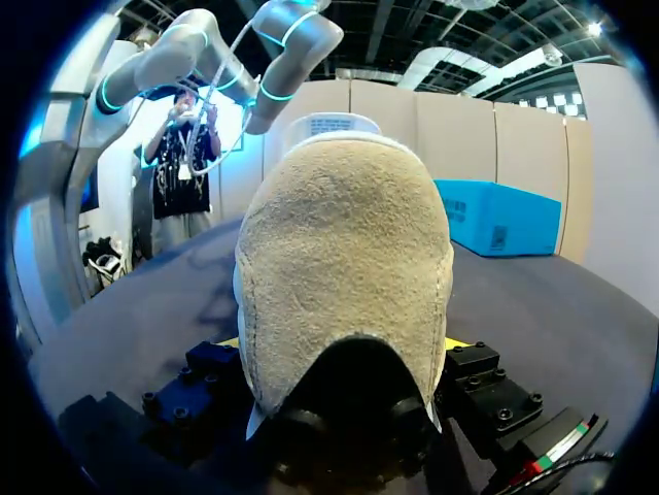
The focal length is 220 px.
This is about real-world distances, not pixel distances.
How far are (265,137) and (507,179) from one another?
7.675 feet

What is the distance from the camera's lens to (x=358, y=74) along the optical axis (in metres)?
3.318

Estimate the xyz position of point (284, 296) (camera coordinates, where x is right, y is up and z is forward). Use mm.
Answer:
(-18, -13, 62)

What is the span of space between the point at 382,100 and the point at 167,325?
2.115 metres

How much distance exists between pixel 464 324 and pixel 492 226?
10.18 inches

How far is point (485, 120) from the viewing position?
1.471 m

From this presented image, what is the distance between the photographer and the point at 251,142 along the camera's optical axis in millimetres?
1658

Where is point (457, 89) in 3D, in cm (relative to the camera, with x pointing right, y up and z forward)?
(250.5, 362.1, 324.2)

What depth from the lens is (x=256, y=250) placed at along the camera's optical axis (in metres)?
0.067

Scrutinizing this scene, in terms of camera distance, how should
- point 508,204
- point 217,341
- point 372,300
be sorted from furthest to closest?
point 508,204 → point 217,341 → point 372,300

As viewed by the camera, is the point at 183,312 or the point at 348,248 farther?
the point at 183,312

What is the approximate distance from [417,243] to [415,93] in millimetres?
2289

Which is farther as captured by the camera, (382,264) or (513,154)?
(513,154)

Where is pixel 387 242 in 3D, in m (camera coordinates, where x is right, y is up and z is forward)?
(0.013, 0.003, 0.065)

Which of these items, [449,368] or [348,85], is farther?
[348,85]

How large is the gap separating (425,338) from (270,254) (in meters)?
0.057

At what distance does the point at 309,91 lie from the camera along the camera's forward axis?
5.047 feet

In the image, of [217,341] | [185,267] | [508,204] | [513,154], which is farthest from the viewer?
[513,154]

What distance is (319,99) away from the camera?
5.119 feet

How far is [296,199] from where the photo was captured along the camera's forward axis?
6.6 centimetres

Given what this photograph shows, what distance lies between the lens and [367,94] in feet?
5.115

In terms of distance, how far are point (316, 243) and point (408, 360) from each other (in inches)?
1.81

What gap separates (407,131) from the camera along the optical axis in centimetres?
170.2
